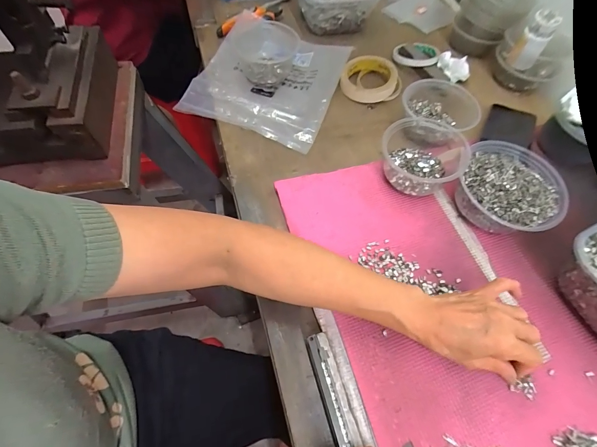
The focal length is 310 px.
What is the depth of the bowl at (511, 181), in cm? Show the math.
Endpoints: (454, 193), (568, 193)
Real size ≈ 15.6 cm
Size in pixels = 568 - 454 = 114 px
Depth = focal length * real size / size in pixels = 310 * 15.6 / 114 = 42.4 cm
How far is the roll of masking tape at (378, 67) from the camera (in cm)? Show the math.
Endpoints: (339, 80), (400, 81)
Real size ≈ 11.0 cm
Size in pixels = sqrt((400 - 339)^2 + (81 - 80)^2) = 61 px
Depth = focal length * real size / size in pixels = 310 * 11.0 / 61 = 55.9 cm
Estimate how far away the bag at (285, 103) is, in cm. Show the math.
Endpoints: (191, 80), (322, 124)
Real size ≈ 24.2 cm
Size in pixels = sqrt((322 - 191)^2 + (124 - 80)^2) = 138 px
Depth = focal length * real size / size in pixels = 310 * 24.2 / 138 = 54.4 cm
